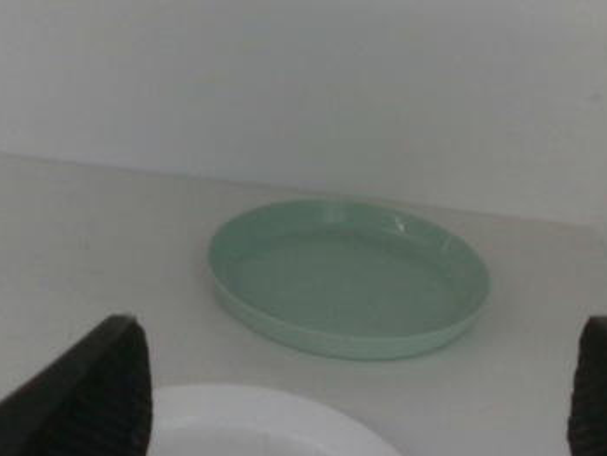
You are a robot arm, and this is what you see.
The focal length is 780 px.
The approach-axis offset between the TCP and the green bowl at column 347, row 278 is 38 centimeters.
